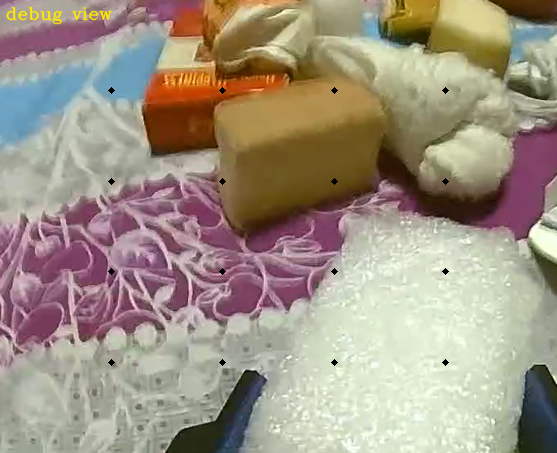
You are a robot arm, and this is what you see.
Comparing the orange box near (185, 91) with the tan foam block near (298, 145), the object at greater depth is the orange box.
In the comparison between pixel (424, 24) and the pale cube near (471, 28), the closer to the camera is the pale cube near (471, 28).
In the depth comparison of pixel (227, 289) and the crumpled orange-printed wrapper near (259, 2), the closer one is pixel (227, 289).
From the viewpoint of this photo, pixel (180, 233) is 0.15 meters away.
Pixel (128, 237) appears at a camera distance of 0.15 meters.
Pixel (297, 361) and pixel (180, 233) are 0.07 meters apart.
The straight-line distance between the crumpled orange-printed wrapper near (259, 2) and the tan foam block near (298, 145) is 0.08 meters.
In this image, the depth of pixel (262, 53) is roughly 0.18 meters.
